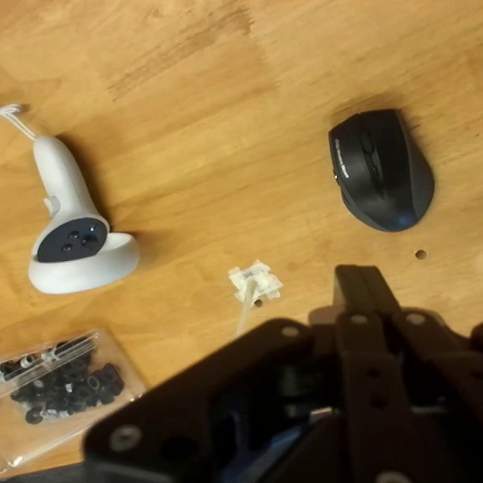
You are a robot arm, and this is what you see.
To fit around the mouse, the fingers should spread 6.6cm.
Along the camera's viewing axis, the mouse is 36.2cm out.
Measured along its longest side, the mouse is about 9.8cm.
